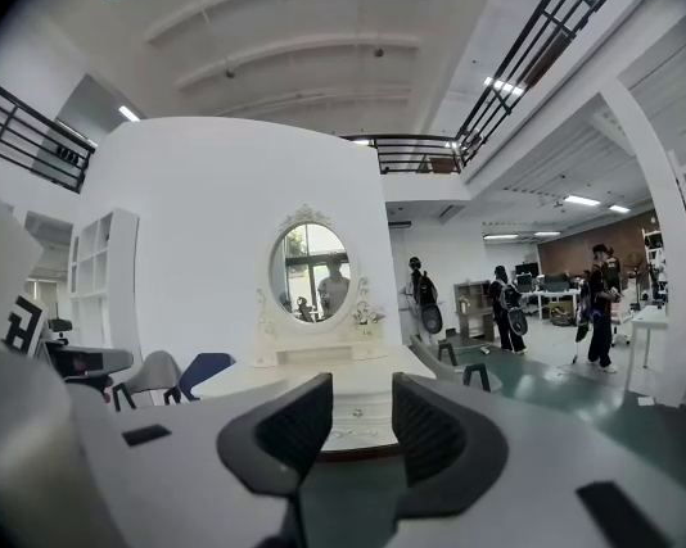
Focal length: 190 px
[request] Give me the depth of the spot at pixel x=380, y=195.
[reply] 113.9 centimetres
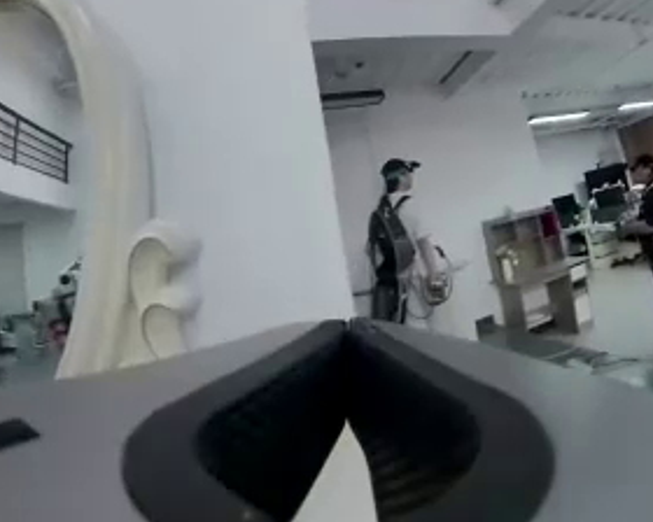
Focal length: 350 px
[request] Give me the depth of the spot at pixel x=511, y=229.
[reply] 343.8 centimetres
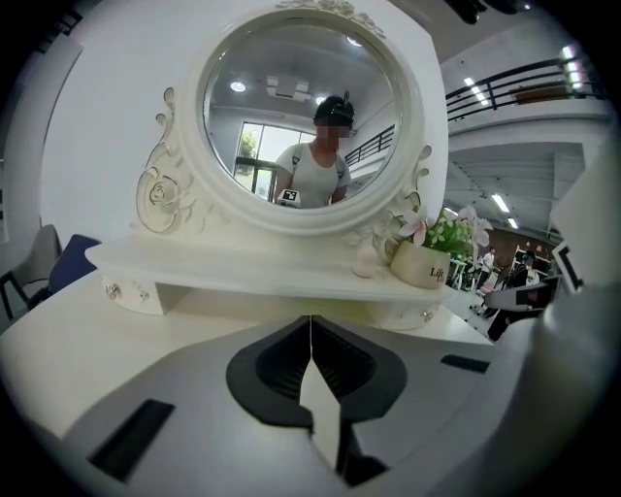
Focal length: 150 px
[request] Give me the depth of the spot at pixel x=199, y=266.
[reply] 18.0 centimetres
